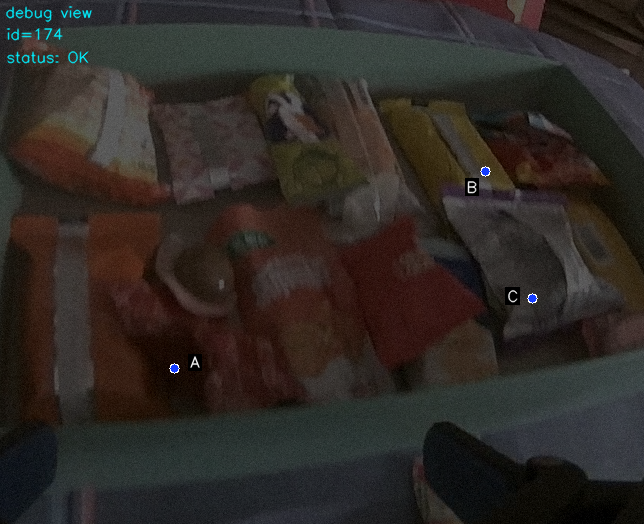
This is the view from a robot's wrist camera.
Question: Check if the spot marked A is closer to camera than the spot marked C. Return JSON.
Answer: {"result": true}

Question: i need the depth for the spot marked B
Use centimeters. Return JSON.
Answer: {"result_cm": 33.2}

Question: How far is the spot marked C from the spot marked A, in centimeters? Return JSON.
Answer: {"result_cm": 17.1}

